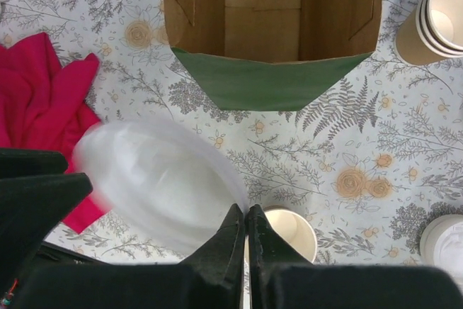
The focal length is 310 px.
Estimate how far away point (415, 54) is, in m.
0.370
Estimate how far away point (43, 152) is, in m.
0.135
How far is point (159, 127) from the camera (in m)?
0.145
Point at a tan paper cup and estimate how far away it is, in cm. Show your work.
Position in the image: (291, 226)
Endpoints: (272, 208), (316, 250)
Size in pixels = sqrt((316 - 272)^2 + (250 - 208)^2) = 61 px
True size ≈ 7.8 cm
Depth = focal length * true size / size in pixels = 310 * 7.8 / 61 = 39.6 cm
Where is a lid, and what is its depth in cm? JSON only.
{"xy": [163, 178], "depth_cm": 16.7}
